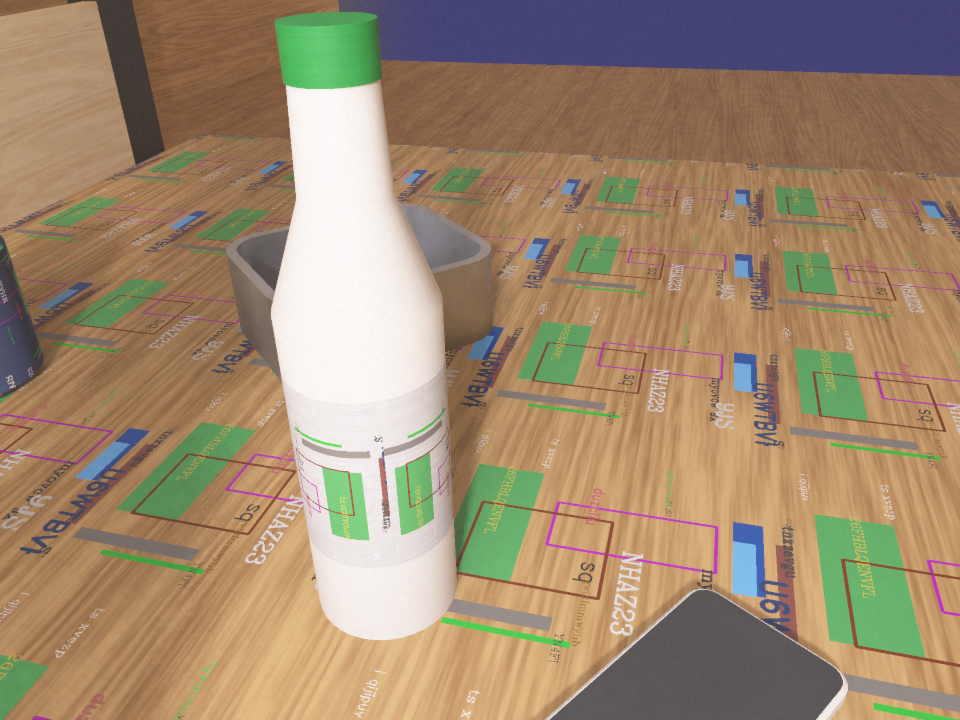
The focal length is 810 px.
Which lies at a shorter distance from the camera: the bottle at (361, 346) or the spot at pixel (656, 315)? bottle at (361, 346)
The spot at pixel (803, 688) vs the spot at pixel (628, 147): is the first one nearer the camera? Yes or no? Yes.
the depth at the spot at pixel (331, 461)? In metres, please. 0.286
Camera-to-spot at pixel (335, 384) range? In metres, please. 0.268
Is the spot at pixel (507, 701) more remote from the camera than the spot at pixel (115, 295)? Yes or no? No.
